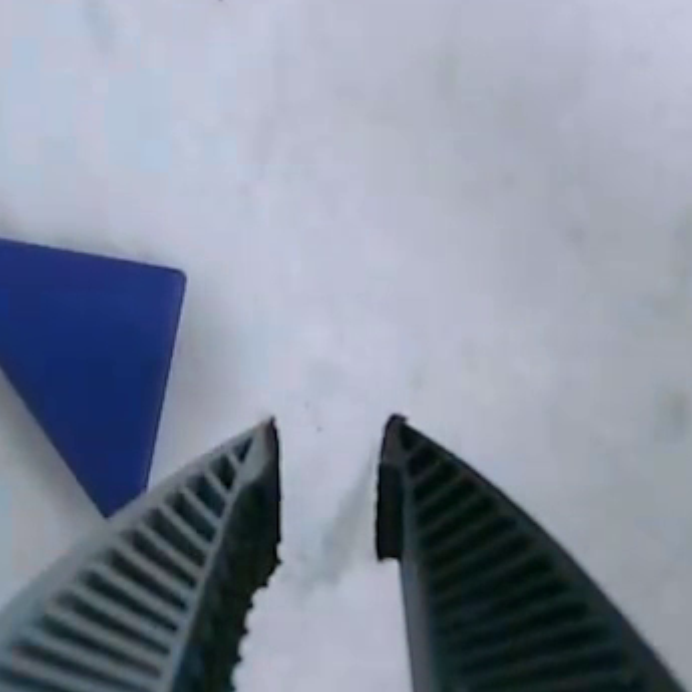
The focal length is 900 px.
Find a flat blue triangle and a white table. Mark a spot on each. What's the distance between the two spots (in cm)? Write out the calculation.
Flat blue triangle: at (71, 346), depth ≈ 14.7 cm
White table: at (494, 15), depth ≈ 16.2 cm
Offset across the image ≈ 9.2 cm
Depth offset = 16.2 − 14.7 = 1.5 cm
Total distance = √(offset across the image² + depth offset²) = √(9.2² + 1.5²) = 9.3 cm
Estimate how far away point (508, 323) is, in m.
0.16
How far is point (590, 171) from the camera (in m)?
0.16
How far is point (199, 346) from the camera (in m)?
0.15
